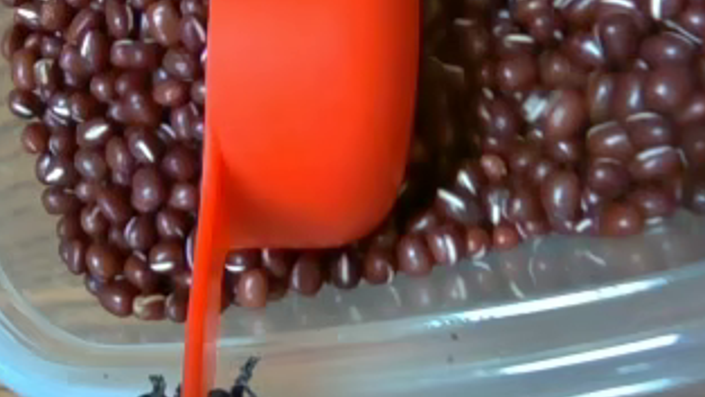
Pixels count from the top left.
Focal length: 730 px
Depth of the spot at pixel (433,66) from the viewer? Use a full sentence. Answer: In camera coordinates, the spot at pixel (433,66) has a depth of 5.2 inches.
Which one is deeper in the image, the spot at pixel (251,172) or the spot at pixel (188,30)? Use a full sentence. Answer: Of the spot at pixel (188,30) and the spot at pixel (251,172), the one with the larger depth is the spot at pixel (188,30).
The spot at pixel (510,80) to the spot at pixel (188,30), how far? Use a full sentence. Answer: The spot at pixel (510,80) and the spot at pixel (188,30) are 2.2 inches apart.
